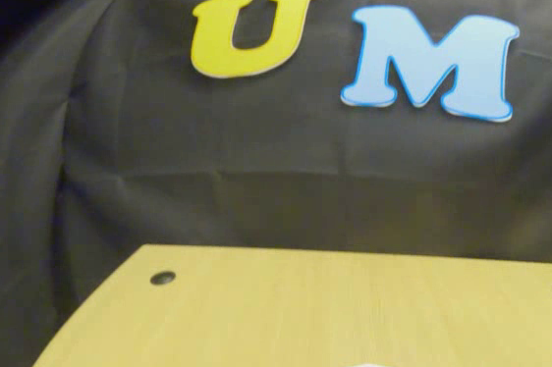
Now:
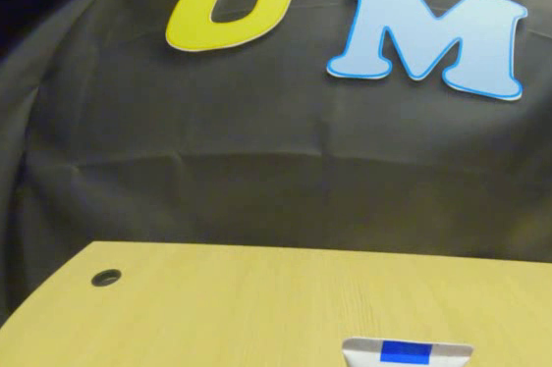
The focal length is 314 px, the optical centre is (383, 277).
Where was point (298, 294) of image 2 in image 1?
[323, 291]
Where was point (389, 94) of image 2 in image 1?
[395, 120]
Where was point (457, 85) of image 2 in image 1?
[453, 110]
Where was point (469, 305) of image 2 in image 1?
[461, 300]
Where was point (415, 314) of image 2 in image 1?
[419, 312]
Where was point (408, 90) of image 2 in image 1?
[411, 116]
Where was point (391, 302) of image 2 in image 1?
[396, 297]
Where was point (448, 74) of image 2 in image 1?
[445, 100]
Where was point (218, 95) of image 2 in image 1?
[247, 121]
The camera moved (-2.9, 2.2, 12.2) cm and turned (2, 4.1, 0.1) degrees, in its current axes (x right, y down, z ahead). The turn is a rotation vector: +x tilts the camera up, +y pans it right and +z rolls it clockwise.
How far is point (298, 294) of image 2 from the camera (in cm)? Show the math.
In image 1: (323, 291)
Lens distortion: small
Corrected for the turn = (323, 291) rotated by (-2, -4.1, -0.1) degrees = (299, 302)
Parallax in y = 302 - 294 = 8 px, too small to triangulate
Depth by eye: about 44.7 cm
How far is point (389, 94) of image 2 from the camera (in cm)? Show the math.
In image 1: (395, 120)
Lens distortion: too large to triangulate
Depth by eye: about 51.1 cm
